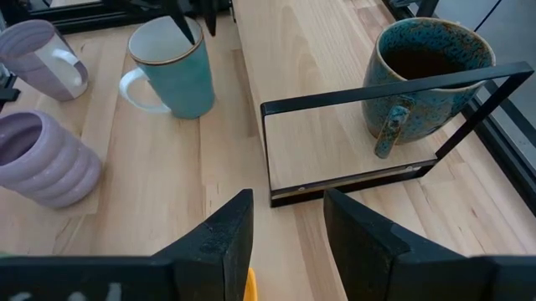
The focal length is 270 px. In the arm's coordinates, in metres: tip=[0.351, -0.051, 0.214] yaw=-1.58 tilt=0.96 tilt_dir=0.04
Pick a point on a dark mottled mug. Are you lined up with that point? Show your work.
Dark mottled mug: pixel (406, 116)
Going straight down, the gripper lands at: (288, 286)
Error right in the image: about 0.100 m
Error up in the image: about 0.106 m
Image right, in the arm's axes = (cos(yaw), sin(yaw)) = (cos(-1.58), sin(-1.58)) = (-0.009, -1.000)
Image up, in the arm's axes = (-sin(yaw), cos(yaw)) = (1.000, -0.009)
Move = error right * image right + error up * image up = 0.100 * (-0.009, -1.000) + 0.106 * (1.000, -0.009) = (0.105, -0.101) m
Target = tip + move = (0.351, -0.051) + (0.105, -0.101) = (0.456, -0.152) m
Distance to move = sqrt(0.105^2 + (-0.101)^2) = 0.146 m
Lined up (within 0.02 m)? 0.146 >= 0.02, so no
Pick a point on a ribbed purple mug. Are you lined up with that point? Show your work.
Ribbed purple mug: pixel (48, 164)
Going straight down, the gripper lands at: (288, 286)
Error right in the image: about -0.258 m
Error up in the image: about 0.109 m
Image right, in the arm's axes = (cos(yaw), sin(yaw)) = (cos(-1.58), sin(-1.58)) = (-0.009, -1.000)
Image up, in the arm's axes = (-sin(yaw), cos(yaw)) = (1.000, -0.009)
Move = error right * image right + error up * image up = -0.258 * (-0.009, -1.000) + 0.109 * (1.000, -0.009) = (0.111, 0.257) m
Target = tip + move = (0.351, -0.051) + (0.111, 0.257) = (0.462, 0.206) m
Distance to move = sqrt(0.111^2 + 0.257^2) = 0.280 m
Lined up (within 0.02 m)? 0.280 >= 0.02, so no
